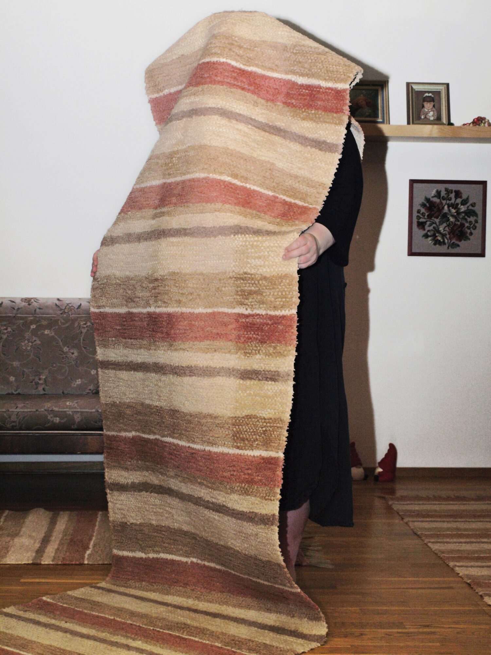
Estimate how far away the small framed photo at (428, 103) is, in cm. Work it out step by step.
Opposite edges: (406, 103), (449, 103)
Actual size: about 21.9 cm
Size in pixels = 449 - 406 = 43 px
Focal length: about 660 px
Distance = focal length * actual size / size in pixels = 660 * 21.9 / 43 = 336.1 cm
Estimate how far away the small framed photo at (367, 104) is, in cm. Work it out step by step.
Opposite edges: (369, 80), (369, 122)
Actual size: about 21.3 cm
Size in pixels = 122 - 80 = 42 px
Distance = focal length * actual size / size in pixels = 660 * 21.3 / 42 = 334.7 cm
